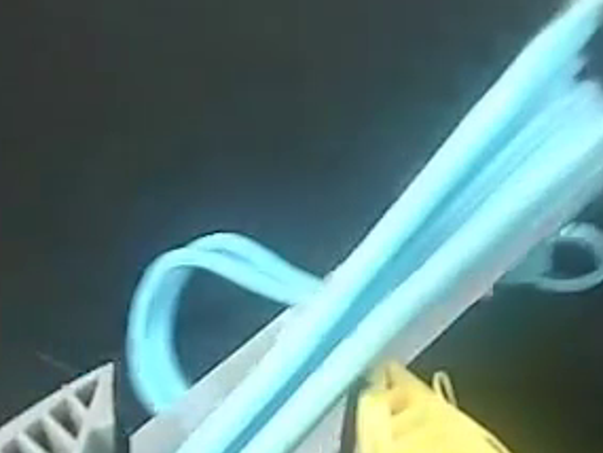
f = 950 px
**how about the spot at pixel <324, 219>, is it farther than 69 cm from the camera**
no

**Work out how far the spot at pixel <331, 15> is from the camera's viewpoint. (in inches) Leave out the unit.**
21.0

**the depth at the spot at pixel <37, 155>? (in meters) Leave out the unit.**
0.474

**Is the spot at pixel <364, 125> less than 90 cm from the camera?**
yes

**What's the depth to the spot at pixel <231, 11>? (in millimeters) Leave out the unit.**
551

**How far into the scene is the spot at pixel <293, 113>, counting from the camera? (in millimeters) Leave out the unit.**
468

